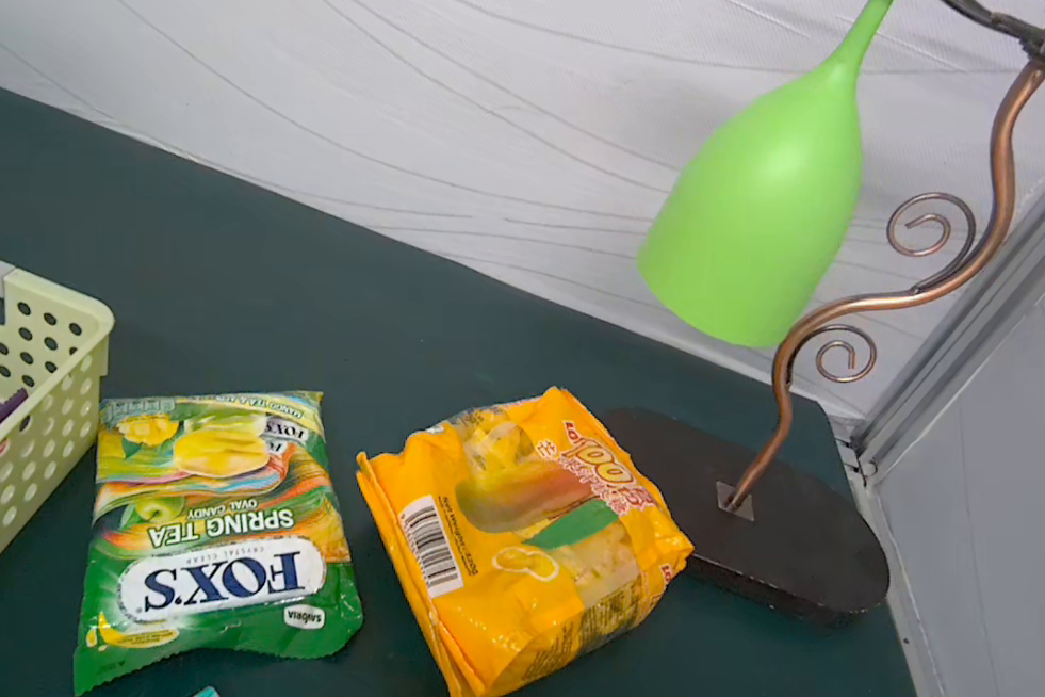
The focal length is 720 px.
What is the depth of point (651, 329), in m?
0.686
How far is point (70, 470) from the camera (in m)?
0.407
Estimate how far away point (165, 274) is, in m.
0.551
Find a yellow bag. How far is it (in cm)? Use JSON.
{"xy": [540, 551], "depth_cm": 38.4}
